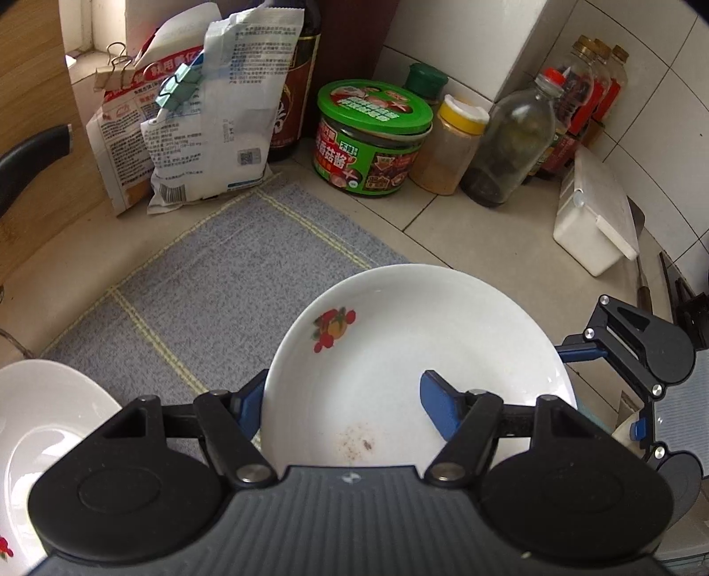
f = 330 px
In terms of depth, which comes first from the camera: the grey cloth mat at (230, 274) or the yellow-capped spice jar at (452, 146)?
The grey cloth mat is closest.

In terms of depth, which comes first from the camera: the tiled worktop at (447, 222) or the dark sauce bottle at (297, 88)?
The dark sauce bottle is closest.

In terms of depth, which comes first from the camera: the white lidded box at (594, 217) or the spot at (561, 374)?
The spot at (561, 374) is closest.

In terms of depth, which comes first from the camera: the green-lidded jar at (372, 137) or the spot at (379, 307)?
The spot at (379, 307) is closest.

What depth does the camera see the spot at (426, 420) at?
Roughly 16cm from the viewpoint.

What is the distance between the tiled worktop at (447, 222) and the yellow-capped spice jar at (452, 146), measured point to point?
Straight line: 8cm.

